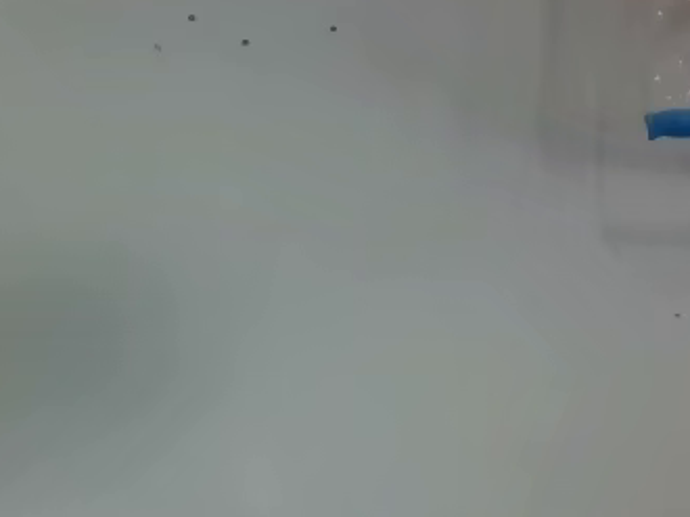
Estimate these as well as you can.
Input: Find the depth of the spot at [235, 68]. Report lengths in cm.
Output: 29.1
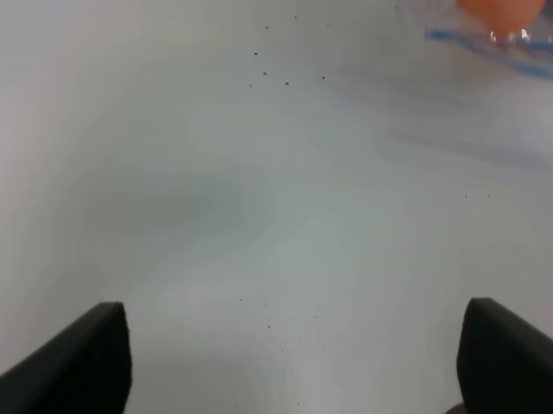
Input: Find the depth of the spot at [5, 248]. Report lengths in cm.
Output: 27.2
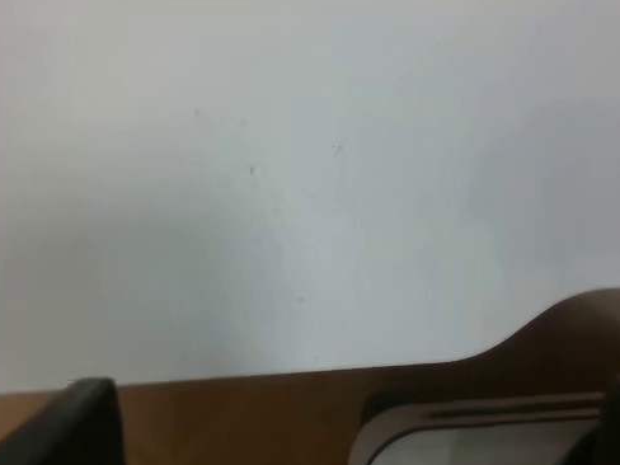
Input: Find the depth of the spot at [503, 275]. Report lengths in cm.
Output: 31.4
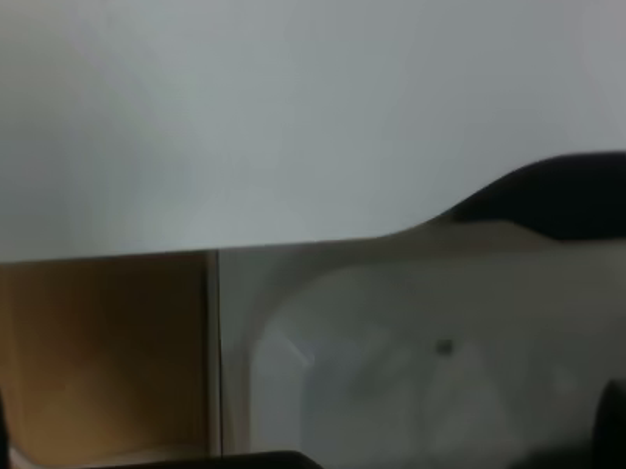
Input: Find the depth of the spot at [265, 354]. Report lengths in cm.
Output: 57.0
